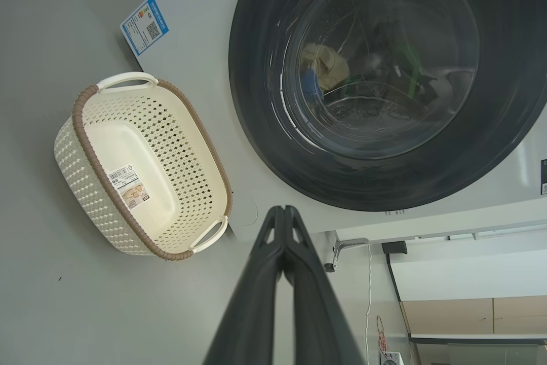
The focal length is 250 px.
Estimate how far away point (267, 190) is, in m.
0.568
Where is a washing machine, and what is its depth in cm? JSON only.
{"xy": [393, 109], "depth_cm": 43.5}
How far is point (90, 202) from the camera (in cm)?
34.9
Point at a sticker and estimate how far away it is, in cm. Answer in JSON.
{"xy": [143, 26], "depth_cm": 48.7}
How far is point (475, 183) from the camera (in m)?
0.417
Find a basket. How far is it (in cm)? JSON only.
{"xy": [139, 163], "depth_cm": 49.8}
